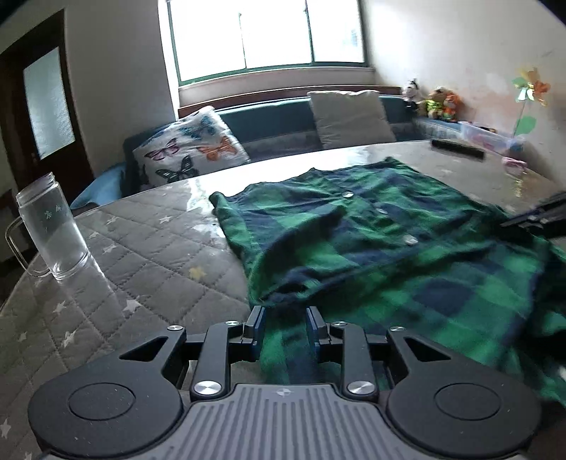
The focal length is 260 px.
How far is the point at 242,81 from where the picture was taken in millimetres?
2105

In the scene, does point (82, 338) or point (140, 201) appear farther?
point (140, 201)

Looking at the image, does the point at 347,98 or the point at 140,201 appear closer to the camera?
the point at 140,201

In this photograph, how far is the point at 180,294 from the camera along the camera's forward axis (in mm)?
240

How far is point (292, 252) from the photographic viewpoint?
0.850 feet

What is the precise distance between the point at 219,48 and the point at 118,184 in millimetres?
1731

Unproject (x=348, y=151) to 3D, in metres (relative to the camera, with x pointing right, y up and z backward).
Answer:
(0.142, 0.219, -0.553)

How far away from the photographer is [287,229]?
0.276m

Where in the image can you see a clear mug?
(53,229)

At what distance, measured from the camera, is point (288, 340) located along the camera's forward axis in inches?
6.62

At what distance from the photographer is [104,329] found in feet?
0.672

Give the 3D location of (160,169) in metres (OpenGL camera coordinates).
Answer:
(-0.711, 0.452, -1.326)

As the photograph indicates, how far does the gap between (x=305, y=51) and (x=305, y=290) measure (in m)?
2.877

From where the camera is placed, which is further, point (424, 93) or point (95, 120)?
point (424, 93)

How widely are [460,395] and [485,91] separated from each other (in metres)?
2.136

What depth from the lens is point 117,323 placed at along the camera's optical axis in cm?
21.2

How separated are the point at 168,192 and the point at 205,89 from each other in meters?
2.148

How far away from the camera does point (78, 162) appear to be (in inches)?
63.90
